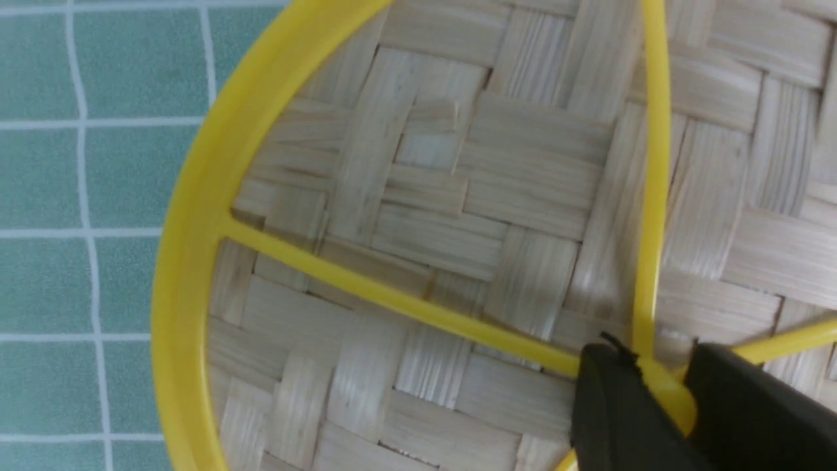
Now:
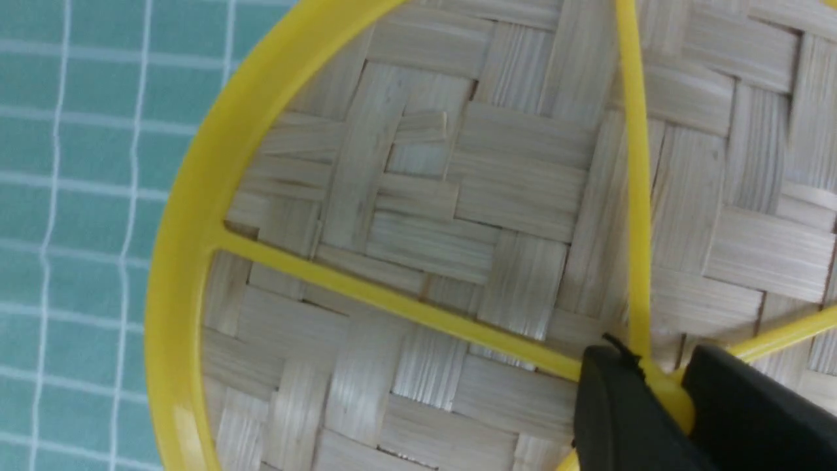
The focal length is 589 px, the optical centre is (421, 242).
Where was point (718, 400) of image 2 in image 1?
on the gripper
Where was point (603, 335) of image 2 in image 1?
moved
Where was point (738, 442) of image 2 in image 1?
on the gripper
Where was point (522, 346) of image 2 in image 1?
moved
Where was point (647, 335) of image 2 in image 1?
moved
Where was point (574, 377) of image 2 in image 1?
moved
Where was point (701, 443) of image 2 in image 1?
on the gripper
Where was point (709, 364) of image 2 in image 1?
on the gripper
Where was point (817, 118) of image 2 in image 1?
out of view
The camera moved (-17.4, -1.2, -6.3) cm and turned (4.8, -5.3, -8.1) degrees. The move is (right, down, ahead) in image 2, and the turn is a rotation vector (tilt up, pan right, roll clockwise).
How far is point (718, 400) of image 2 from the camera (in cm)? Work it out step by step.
Match in image 1: it moves with the camera, so can't triangulate
Estimated depth ≈ 10.0 cm
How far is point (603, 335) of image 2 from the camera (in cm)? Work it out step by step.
Match in image 1: it moved, so can't triangulate
Estimated depth ≈ 13.6 cm
